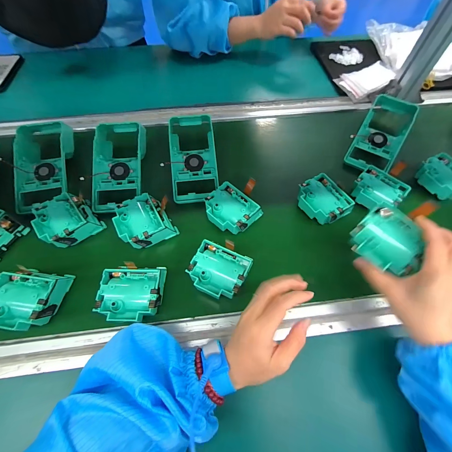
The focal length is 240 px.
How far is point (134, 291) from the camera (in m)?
0.304
